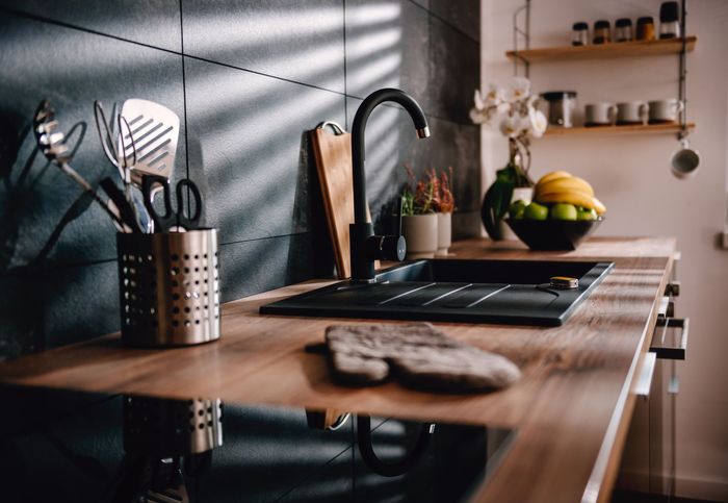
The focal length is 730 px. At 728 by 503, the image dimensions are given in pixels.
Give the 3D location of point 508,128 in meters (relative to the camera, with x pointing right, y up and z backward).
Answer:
(0.52, 0.44, -2.63)

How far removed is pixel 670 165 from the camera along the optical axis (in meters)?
2.81

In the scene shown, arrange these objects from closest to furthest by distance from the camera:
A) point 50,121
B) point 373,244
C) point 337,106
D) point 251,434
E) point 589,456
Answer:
point 589,456 < point 251,434 < point 50,121 < point 373,244 < point 337,106

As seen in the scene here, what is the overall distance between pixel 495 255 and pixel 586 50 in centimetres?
128

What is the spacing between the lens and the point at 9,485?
2.01 feet

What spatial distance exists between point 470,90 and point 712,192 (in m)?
1.01

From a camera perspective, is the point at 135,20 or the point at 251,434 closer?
the point at 251,434

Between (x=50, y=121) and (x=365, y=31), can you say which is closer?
(x=50, y=121)

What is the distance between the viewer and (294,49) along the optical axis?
1.49m

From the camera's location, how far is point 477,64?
2.92 metres

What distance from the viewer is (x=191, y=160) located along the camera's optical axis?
3.84 feet

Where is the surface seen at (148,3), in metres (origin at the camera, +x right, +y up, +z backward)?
(-0.31, 0.36, -1.06)

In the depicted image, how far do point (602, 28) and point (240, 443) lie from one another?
260 centimetres

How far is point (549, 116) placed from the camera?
9.61 feet

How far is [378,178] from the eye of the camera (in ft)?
6.40

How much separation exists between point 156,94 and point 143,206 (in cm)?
18

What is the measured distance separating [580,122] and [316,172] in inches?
68.2

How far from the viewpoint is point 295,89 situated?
1494mm

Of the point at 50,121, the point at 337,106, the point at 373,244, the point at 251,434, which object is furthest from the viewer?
the point at 337,106

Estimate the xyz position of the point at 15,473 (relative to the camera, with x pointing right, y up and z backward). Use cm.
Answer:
(-30, -19, -63)

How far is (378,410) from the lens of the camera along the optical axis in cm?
65

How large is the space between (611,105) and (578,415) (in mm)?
2467

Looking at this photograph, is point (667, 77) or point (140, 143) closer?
point (140, 143)
